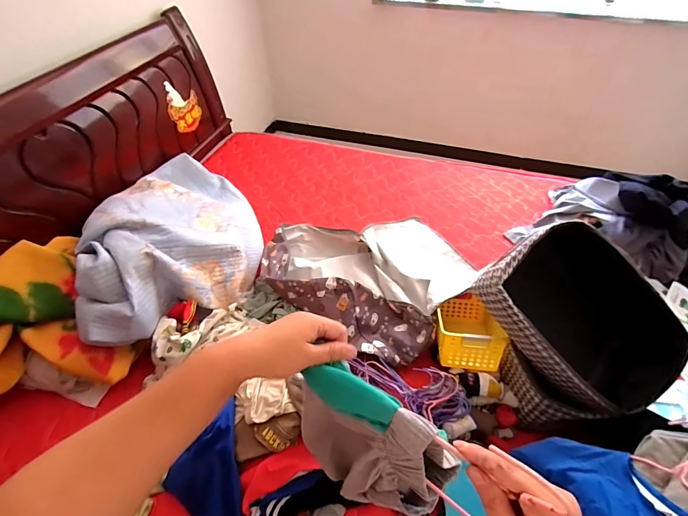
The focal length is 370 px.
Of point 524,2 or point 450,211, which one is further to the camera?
point 524,2

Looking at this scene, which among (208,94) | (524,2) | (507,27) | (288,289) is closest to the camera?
(288,289)

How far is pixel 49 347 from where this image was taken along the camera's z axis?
1.012 m

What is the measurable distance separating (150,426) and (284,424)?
0.589 meters

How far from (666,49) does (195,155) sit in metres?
2.468

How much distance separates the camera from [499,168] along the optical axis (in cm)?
175.7

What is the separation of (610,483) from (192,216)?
1283 mm

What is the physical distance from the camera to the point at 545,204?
1.560 metres

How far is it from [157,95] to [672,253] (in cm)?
201.0

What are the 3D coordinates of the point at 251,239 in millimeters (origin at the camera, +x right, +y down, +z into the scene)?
(-344, -69, 1362)

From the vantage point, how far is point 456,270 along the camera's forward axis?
1.314 meters

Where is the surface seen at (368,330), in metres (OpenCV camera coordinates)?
(0.078, 0.232, 1.176)

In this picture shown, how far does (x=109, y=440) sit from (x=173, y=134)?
1.560 meters

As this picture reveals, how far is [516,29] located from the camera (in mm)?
2145

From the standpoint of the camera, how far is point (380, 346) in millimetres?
1093

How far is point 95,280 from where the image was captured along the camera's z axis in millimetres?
965

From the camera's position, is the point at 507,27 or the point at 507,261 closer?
the point at 507,261

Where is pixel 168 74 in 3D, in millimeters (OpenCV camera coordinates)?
(-726, -759, 1508)

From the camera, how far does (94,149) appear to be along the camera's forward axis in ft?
4.283

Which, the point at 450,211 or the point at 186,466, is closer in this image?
the point at 186,466

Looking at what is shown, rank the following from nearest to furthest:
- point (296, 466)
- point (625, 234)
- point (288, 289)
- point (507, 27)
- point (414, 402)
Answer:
point (296, 466)
point (414, 402)
point (288, 289)
point (625, 234)
point (507, 27)

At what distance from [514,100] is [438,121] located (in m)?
0.496

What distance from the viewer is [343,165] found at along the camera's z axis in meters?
1.835
